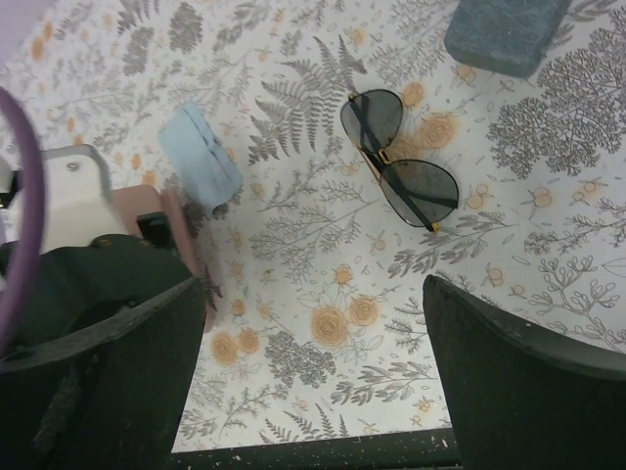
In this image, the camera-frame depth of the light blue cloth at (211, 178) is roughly 44.7 centimeters.
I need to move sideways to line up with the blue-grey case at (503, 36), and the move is 13.2 centimeters to the right.
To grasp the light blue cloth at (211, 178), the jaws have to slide left.
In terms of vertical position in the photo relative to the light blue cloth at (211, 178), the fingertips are further down.
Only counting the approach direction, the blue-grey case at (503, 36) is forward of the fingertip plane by 19.5 centimeters.
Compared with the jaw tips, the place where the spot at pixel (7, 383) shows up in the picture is lower.
